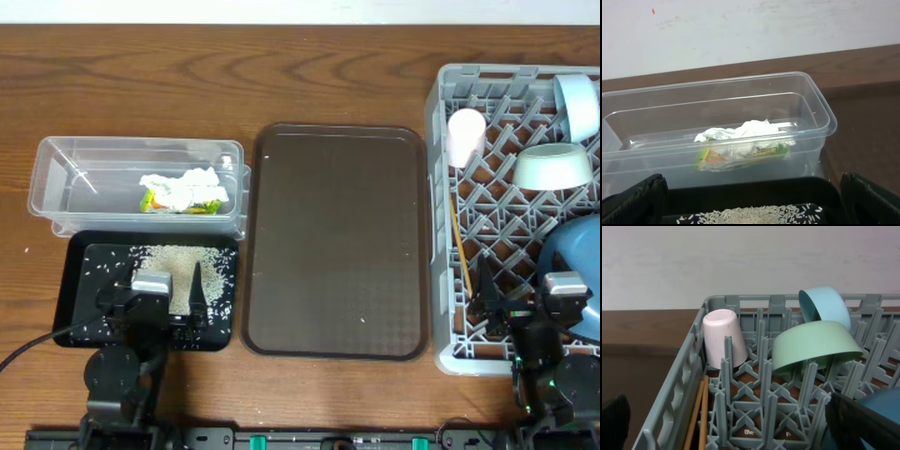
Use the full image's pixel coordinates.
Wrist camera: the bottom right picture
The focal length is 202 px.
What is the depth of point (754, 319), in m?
0.440
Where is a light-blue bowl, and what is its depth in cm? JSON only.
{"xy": [825, 302], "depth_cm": 32.1}
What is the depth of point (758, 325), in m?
0.410
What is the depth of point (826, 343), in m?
0.232
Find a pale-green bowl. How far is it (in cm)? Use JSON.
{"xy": [813, 347], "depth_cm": 23.4}
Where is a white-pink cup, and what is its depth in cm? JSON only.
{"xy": [721, 337], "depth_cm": 32.0}
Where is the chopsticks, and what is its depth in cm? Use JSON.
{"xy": [703, 413], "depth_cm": 26.4}
